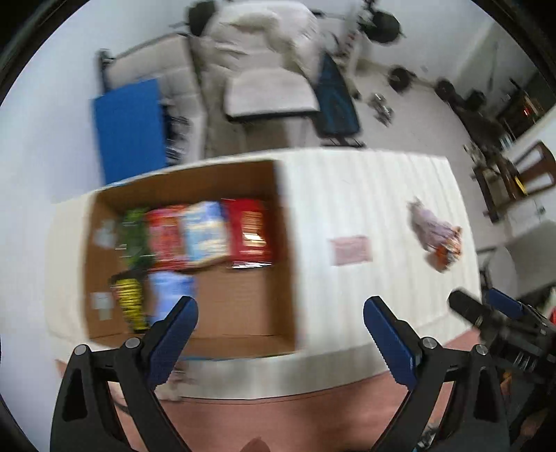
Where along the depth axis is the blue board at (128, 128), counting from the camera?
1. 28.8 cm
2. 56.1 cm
2
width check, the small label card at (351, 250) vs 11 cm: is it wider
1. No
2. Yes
1
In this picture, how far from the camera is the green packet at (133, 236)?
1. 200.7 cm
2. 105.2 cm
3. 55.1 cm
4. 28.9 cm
4
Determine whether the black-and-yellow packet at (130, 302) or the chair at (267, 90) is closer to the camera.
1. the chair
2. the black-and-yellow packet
2
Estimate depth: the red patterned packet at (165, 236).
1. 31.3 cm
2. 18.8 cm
1
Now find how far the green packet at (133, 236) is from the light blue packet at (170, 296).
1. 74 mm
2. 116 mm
2
